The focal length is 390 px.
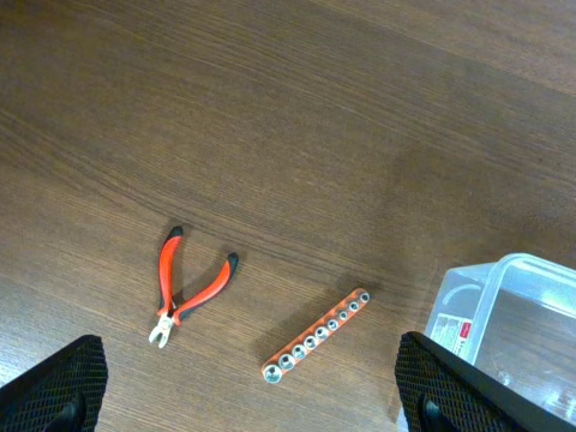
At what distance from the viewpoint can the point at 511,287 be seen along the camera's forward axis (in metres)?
0.380

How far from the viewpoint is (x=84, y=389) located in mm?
80

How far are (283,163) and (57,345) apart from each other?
276mm

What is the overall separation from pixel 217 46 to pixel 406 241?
27.6 cm

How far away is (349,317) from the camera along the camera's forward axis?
1.228 feet

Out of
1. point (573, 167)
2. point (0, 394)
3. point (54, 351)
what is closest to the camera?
point (0, 394)

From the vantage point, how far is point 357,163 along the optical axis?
0.397m

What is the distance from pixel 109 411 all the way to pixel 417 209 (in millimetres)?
348

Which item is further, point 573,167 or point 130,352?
point 573,167

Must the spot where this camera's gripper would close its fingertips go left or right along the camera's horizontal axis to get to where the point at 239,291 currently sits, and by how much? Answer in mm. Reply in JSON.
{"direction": "left", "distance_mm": 37}

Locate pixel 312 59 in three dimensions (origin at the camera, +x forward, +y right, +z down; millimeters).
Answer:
(409, 25, -163)

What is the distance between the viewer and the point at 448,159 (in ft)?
1.337

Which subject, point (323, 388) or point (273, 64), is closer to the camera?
point (323, 388)

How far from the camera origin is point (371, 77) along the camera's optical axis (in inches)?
16.22

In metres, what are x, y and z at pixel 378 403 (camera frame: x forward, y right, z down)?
(0.366, 0.083, 0.174)

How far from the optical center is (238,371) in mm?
357

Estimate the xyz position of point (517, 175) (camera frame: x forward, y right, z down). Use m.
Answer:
(0.412, 0.231, -0.041)

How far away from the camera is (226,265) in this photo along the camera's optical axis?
36.0 cm

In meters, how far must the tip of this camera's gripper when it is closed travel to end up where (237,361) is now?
0.285

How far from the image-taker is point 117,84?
0.384 m

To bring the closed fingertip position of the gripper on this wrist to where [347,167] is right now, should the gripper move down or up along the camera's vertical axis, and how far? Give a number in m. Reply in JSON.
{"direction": "up", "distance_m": 0.082}

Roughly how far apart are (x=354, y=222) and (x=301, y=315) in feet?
0.337

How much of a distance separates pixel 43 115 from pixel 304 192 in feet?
0.897

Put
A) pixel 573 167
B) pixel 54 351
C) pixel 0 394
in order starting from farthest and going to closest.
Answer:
1. pixel 573 167
2. pixel 54 351
3. pixel 0 394

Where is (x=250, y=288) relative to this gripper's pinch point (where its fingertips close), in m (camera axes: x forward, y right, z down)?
(0.274, -0.027, 0.035)

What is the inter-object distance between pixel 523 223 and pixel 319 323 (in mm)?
227
